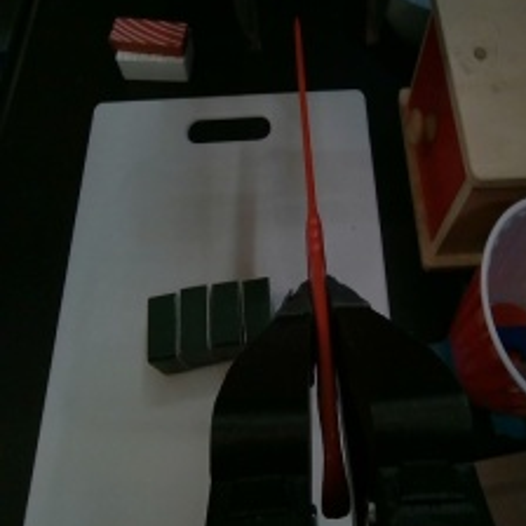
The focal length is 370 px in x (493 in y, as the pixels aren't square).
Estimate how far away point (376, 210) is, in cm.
34.4
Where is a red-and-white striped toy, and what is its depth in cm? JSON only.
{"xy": [149, 43], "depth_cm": 37.0}
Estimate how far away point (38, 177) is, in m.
0.353
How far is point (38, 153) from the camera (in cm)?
36.2
